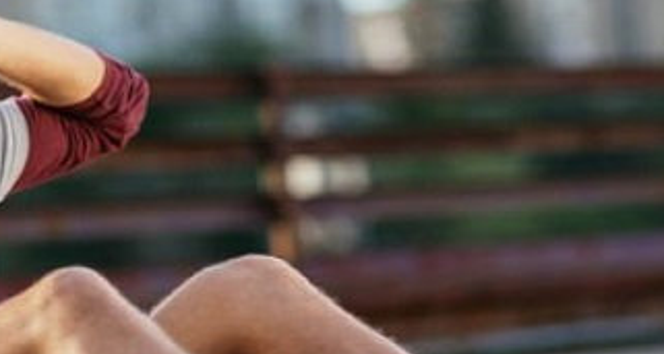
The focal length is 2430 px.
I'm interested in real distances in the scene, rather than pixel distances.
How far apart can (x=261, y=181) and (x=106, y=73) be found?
259 inches

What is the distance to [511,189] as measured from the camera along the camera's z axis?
36.8 ft

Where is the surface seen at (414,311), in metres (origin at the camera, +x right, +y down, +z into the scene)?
(0.35, 0.57, 10.35)

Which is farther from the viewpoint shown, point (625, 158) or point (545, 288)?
point (625, 158)

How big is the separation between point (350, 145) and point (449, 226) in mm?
54430

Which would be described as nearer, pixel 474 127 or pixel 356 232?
pixel 474 127

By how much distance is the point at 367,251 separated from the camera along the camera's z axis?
10129 millimetres

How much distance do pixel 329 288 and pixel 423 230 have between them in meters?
53.4

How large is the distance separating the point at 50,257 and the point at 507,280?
4735 centimetres

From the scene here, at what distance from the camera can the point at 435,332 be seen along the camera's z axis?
34.4 ft

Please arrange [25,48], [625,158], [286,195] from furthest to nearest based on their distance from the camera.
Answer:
[625,158] > [286,195] > [25,48]

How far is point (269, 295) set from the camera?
9.18 ft

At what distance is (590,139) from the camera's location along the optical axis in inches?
453

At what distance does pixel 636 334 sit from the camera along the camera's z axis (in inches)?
421

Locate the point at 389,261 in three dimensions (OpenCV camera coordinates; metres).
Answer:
(0.24, 0.36, 10.27)

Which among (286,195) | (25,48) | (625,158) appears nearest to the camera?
(25,48)

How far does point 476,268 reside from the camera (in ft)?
35.0

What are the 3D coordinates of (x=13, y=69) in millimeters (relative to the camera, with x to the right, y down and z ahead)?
(-448, -152, 3399)

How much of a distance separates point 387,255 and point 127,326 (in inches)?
307

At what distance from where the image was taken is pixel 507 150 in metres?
11.3

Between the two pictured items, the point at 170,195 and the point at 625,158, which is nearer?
the point at 170,195

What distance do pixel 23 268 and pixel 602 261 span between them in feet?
151

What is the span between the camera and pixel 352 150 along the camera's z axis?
35.9ft
